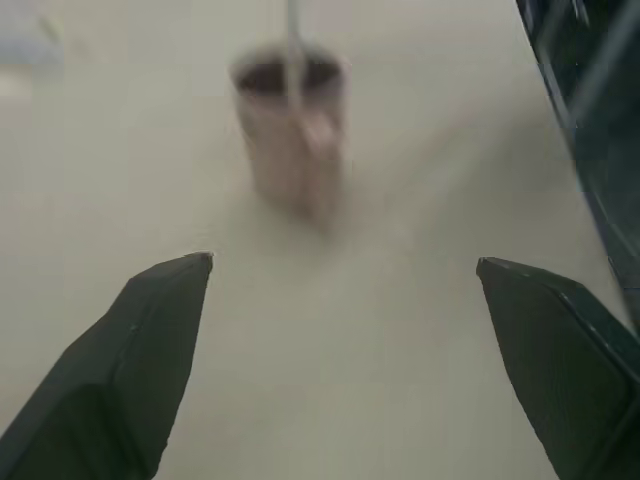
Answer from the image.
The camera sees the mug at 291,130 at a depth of 268mm.
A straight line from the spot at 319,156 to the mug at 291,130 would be 26mm long.
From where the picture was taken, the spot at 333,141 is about 275mm away.
